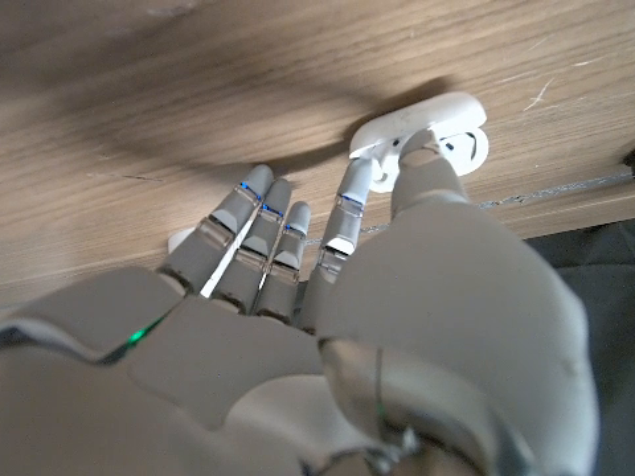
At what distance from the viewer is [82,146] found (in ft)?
0.415

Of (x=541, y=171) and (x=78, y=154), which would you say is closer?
(x=78, y=154)

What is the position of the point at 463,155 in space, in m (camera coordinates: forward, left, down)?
(0.143, -0.066, -0.035)

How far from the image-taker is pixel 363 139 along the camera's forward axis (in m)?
0.141

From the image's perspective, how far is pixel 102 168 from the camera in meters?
0.144

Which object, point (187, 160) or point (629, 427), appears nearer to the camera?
point (187, 160)

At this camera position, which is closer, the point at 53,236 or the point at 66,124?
the point at 66,124

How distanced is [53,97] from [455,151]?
16.5 centimetres

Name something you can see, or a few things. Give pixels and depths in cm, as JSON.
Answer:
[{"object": "open white case", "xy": [435, 114], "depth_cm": 13.4}]

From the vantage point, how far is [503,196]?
0.314 metres

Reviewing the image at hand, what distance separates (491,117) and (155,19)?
6.66 inches

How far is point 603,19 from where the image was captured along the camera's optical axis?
0.420 ft

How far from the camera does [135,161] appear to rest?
0.476 feet

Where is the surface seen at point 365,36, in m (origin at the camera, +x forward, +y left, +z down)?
(0.110, -0.017, -0.067)

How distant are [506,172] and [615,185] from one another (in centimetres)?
19.1

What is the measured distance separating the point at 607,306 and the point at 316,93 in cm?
71.1

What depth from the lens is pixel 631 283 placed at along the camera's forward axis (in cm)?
58.9

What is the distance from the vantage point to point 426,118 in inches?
5.31
